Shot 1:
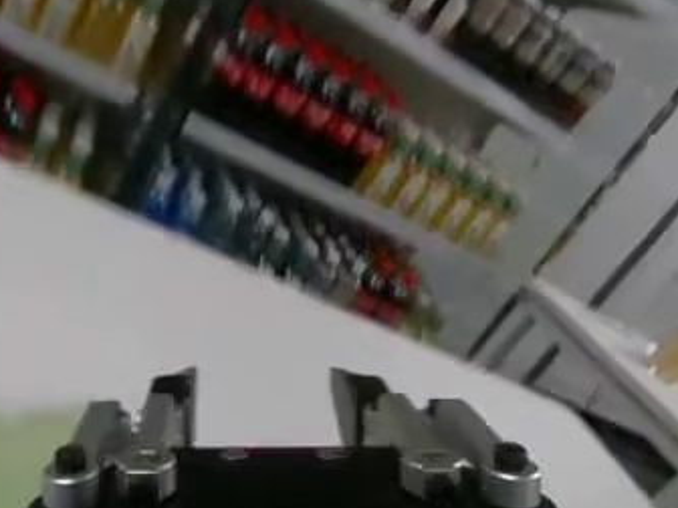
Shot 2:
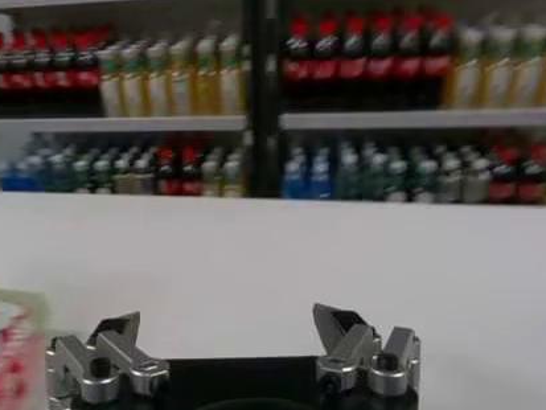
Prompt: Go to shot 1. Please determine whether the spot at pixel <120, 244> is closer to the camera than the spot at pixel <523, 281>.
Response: Yes.

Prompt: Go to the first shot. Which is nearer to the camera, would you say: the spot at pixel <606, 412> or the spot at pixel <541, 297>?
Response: The spot at pixel <541, 297>.

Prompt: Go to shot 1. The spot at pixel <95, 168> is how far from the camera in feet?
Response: 4.2 ft.

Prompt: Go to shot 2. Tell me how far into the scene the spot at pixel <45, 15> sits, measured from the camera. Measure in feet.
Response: 4.8 ft.

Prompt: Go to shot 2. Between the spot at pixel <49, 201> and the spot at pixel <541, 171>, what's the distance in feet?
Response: 4.1 ft.

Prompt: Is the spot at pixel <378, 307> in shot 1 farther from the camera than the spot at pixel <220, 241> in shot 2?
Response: Yes.

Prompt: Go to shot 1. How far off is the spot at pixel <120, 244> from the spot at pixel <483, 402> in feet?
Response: 1.4 ft.

